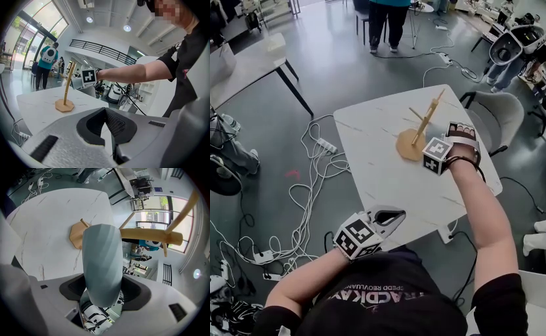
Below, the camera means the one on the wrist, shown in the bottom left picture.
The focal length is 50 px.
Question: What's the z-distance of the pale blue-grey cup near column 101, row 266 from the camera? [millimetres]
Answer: 53 mm.

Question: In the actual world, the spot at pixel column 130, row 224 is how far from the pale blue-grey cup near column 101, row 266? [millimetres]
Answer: 3464 mm.

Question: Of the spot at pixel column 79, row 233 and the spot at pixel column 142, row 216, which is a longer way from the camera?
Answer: The spot at pixel column 142, row 216.

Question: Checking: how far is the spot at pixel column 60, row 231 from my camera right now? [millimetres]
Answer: 179 mm.

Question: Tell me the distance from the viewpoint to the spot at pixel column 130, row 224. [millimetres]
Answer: 2662 mm.

